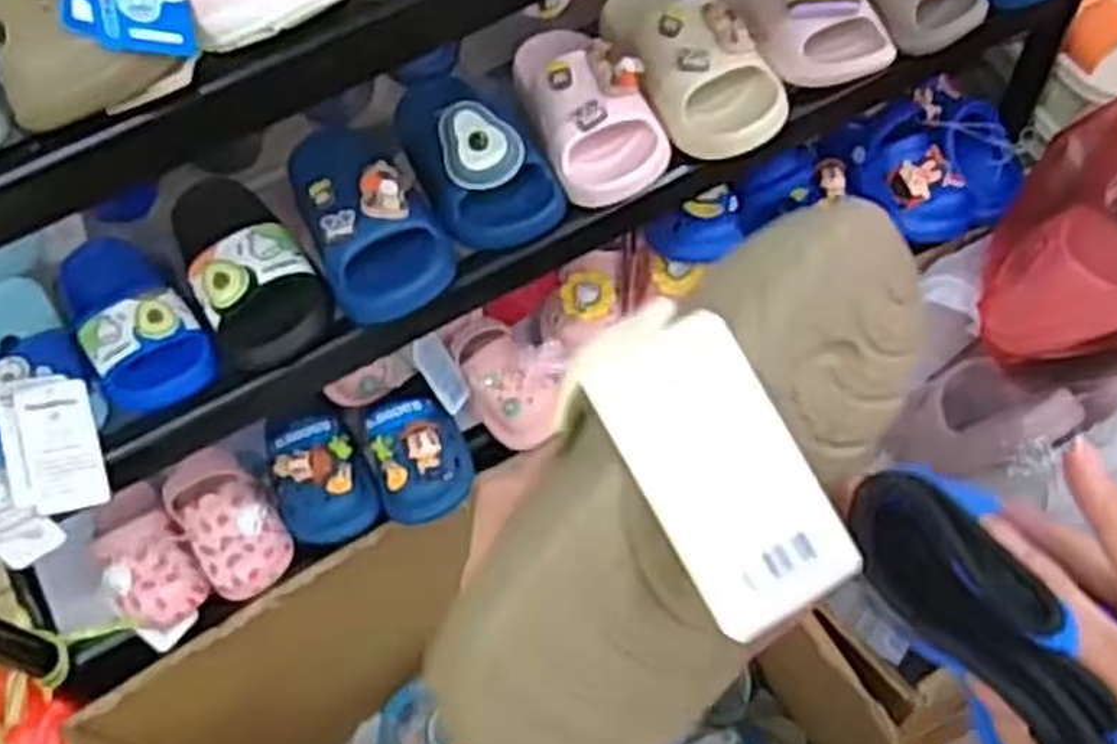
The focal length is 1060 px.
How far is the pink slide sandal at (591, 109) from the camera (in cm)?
82.9
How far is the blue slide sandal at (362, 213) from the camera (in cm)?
82.6
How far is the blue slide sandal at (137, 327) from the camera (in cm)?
79.6
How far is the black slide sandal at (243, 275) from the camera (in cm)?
80.6
